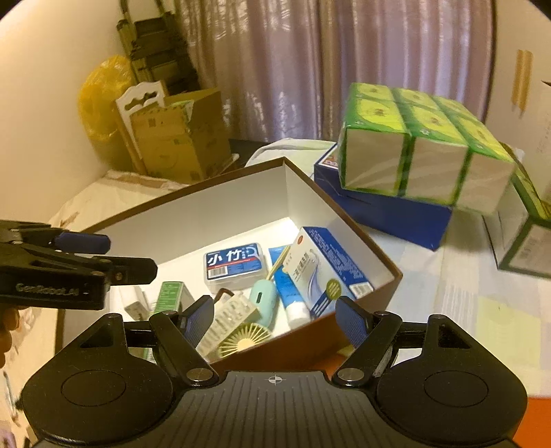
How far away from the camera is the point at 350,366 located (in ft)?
0.202

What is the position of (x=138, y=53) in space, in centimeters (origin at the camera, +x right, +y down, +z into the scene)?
(-83.4, -112.6, 109.8)

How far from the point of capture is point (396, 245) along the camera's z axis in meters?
0.373

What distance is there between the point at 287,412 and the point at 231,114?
1.838 meters

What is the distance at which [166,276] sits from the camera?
1.225 ft

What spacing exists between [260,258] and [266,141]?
59.08 inches

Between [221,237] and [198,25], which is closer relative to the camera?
[221,237]

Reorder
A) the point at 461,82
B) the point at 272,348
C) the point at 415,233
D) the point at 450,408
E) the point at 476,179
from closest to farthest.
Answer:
the point at 450,408 < the point at 272,348 < the point at 476,179 < the point at 415,233 < the point at 461,82

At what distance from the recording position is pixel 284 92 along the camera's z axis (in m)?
1.363

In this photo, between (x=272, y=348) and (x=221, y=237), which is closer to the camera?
(x=272, y=348)

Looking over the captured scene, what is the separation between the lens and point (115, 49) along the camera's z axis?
1.001 meters

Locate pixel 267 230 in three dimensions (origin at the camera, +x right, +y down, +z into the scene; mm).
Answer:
(-14, -12, 422)

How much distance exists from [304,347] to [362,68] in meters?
1.327

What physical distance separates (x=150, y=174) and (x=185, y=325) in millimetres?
1326

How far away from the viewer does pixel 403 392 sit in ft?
0.155

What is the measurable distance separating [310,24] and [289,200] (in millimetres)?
1200

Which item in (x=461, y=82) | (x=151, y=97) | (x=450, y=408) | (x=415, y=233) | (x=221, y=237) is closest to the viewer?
(x=450, y=408)

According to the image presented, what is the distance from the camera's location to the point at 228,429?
0.040 meters

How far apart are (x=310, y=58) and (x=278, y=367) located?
144.8cm

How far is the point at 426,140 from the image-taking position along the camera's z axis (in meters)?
0.248

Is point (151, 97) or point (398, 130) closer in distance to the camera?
point (398, 130)

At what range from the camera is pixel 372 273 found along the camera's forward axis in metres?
0.248

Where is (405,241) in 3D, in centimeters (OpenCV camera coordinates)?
(20.8, 0.6, 37.6)
